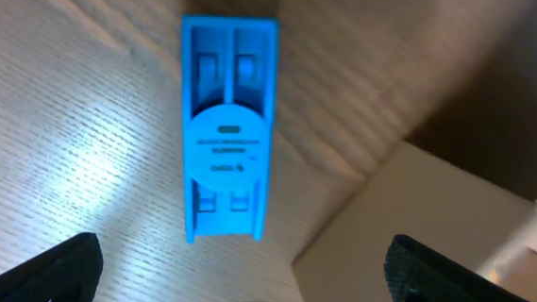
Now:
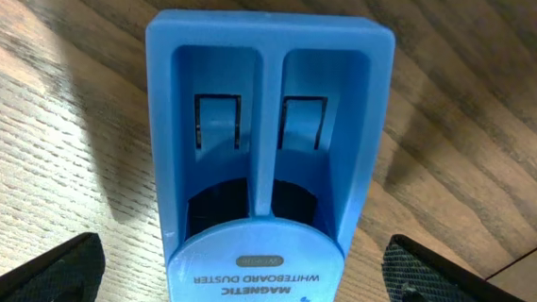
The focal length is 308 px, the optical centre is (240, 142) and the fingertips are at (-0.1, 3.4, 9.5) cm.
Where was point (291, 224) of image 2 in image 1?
[242, 106]
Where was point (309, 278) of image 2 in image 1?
[254, 142]
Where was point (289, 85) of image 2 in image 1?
[238, 48]
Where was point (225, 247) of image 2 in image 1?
[212, 120]
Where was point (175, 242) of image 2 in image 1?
[188, 120]
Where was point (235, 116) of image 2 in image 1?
[215, 65]
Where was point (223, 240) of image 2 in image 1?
[211, 115]
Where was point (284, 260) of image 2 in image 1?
[240, 129]
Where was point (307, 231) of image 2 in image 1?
[249, 111]
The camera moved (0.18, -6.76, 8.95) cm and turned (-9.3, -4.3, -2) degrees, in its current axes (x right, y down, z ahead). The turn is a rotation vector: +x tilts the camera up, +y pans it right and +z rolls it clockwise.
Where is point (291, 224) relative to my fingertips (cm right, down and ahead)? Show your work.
In image 1: (242, 106)
Lens distortion: small
Corrected for the turn = (242, 106) rotated by (9.3, 4.3, 2) degrees = (268, 54)
Parallax in y = 54 - 224 = -170 px
Pixels from centre = 54 - 142 = -88 px
Depth = (focal length · move down - pixels from centre · move ahead) / parallax = (308 · (-6.76) - (-88) · 8.95) / (-170) = (-2082.08 - (-787.6)) / (-170) = -1294.48 / (-170) = 7.6 cm
Right of the camera = (x - centre x) · depth / focal length = (291 - 240) · 7.6 / 308 = 1.3 cm
Down from the camera = (y - centre y) · depth / focal length = (224 - 142) · 7.6 / 308 = 2.0 cm
From the fingertips = (right, down, depth) - fingertips = (1.3, 2.0, 7.6) - (-0.1, 3.4, 9.5) = (1.4, -1.4, -1.9) cm
Between the fingers? no
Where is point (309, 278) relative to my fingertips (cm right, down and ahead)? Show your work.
In image 1: (254, 142)
Lens distortion: small
Corrected for the turn = (254, 142) rotated by (9.3, 4.3, 2) degrees = (279, 92)
Parallax in y = 92 - 278 = -186 px
Pixels from centre = 92 - 142 = -50 px
Depth = (focal length · move down - pixels from centre · move ahead) / parallax = (308 · (-6.76) - (-50) · 8.95) / (-186) = (-2082.08 - (-447.5)) / (-186) = -1634.58 / (-186) = 8.8 cm
Right of the camera = (x - centre x) · depth / focal length = (309 - 240) · 8.8 / 308 = 2.0 cm
Down from the camera = (y - centre y) · depth / focal length = (278 - 142) · 8.8 / 308 = 3.9 cm
From the fingertips = (right, down, depth) - fingertips = (2.0, 3.9, 8.8) - (-0.1, 3.4, 9.5) = (2.1, 0.5, -0.7) cm
Between the fingers? maybe
